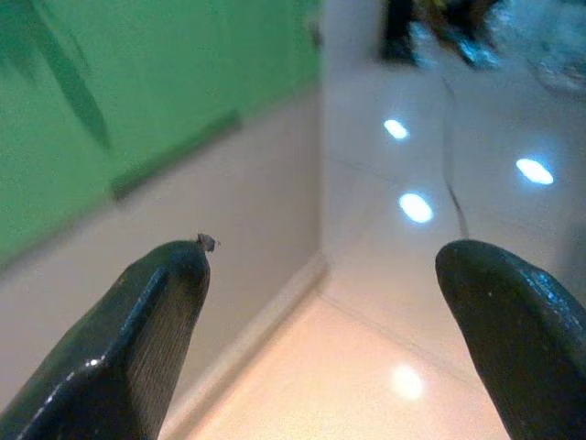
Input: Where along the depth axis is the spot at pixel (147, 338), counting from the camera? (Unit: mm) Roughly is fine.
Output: about 68 mm
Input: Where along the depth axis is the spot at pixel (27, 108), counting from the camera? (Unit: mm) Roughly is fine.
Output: about 314 mm
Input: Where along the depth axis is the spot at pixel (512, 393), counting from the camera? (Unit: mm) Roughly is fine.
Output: about 73 mm
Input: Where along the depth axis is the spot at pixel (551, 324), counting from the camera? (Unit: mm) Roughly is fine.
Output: about 64 mm
